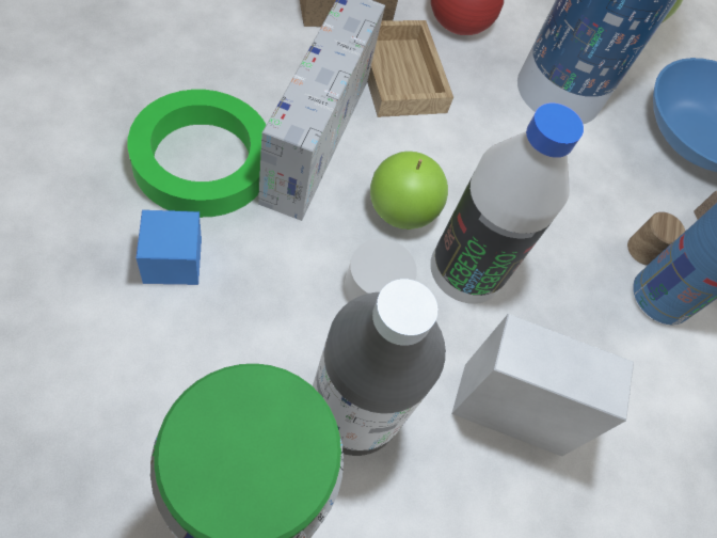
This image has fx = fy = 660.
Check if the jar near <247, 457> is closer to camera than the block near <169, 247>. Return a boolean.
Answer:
true
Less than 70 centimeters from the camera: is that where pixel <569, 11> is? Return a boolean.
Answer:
true
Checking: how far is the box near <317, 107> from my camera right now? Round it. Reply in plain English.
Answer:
From where the picture was taken, the box near <317, 107> is about 47 centimeters away.
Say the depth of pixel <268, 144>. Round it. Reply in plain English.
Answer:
The distance from the camera to pixel <268, 144> comes out to 46 centimeters.
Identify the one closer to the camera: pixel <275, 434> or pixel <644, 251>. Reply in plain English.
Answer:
Between pixel <275, 434> and pixel <644, 251>, the one more in the foreground is pixel <275, 434>.
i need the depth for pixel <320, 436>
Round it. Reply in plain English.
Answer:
Pixel <320, 436> has a depth from the camera of 30 centimeters.
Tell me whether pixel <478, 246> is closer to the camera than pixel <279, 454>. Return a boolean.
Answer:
false
